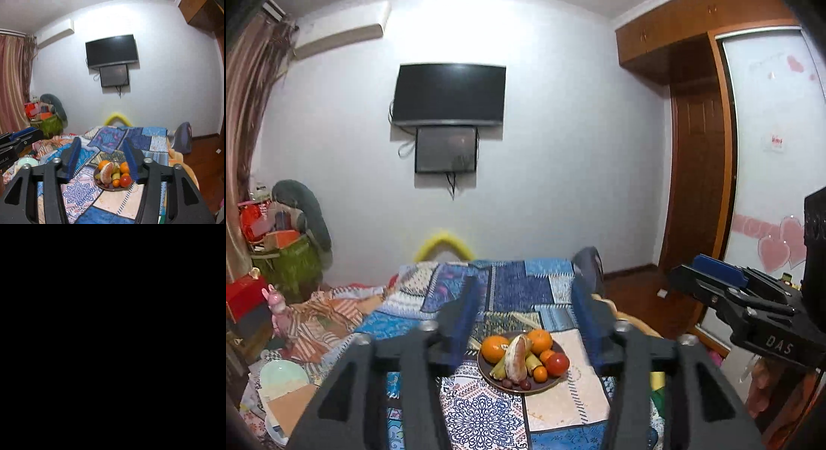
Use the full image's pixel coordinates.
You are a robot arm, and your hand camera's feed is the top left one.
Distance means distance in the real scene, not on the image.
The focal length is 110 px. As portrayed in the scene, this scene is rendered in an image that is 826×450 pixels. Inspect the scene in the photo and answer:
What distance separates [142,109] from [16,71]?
226.7 cm

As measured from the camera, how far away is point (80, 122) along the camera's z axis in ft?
5.75

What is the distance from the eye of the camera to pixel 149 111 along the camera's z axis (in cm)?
149.6

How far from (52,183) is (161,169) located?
0.08m

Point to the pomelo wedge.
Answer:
(106, 172)

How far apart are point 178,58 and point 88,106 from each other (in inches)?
62.63

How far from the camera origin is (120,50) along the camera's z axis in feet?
4.23

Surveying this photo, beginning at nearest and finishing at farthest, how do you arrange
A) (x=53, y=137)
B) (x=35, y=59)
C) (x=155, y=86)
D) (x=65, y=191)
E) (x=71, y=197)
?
(x=71, y=197)
(x=65, y=191)
(x=53, y=137)
(x=155, y=86)
(x=35, y=59)

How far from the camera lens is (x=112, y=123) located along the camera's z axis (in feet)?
5.36

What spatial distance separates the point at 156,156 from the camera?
1.792ft

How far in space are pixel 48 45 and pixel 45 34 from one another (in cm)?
27.2

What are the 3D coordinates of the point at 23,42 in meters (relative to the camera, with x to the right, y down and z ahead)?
(-1.719, -1.433, 1.216)

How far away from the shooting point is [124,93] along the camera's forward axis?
150.3cm

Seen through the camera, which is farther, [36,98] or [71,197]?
[36,98]

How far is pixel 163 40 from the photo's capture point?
3.870 feet

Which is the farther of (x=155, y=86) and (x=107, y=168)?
(x=155, y=86)

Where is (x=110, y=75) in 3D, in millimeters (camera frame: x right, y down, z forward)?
(-14, -501, 1396)

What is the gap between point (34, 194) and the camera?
1.61 inches
